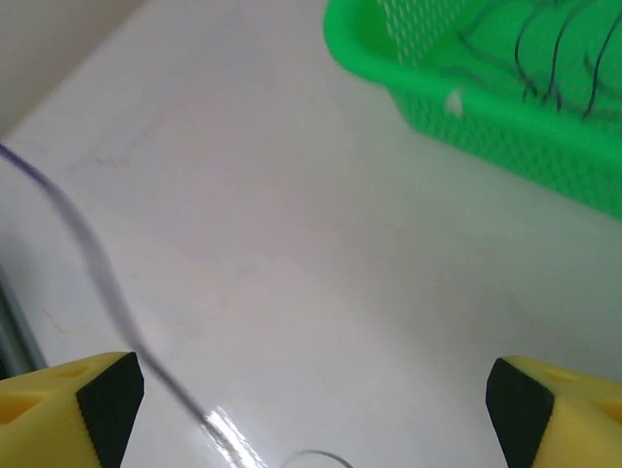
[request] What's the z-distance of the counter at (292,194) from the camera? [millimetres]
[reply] about 302 mm
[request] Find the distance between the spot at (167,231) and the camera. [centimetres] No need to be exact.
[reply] about 33 cm
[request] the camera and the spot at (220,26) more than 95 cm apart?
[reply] nope
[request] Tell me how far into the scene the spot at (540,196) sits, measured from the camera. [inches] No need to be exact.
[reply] about 9 in
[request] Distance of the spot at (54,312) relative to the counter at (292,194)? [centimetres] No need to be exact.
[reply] about 23 cm
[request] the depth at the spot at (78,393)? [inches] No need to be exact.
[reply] about 3 in
